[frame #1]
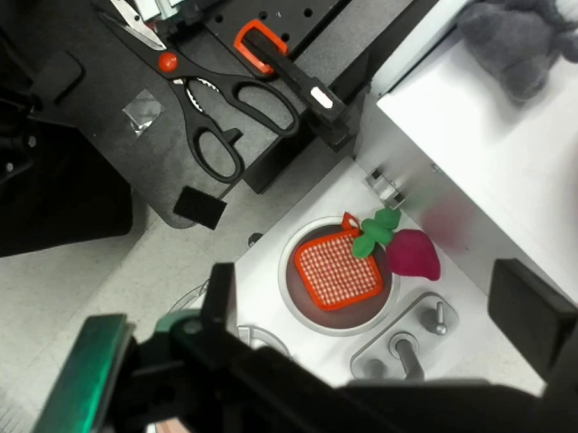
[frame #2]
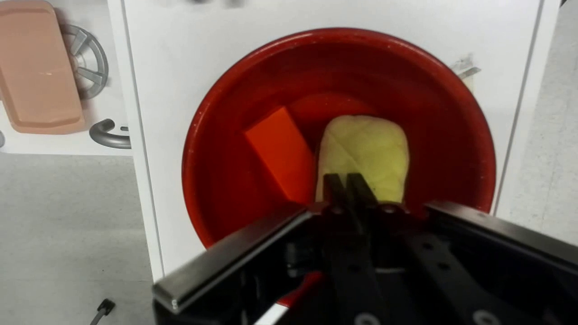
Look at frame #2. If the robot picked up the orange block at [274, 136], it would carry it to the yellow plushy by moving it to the right in the frame.
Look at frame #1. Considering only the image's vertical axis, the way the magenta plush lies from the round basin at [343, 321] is up.
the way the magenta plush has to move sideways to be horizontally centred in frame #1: left.
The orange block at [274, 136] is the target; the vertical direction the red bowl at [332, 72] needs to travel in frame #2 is down.
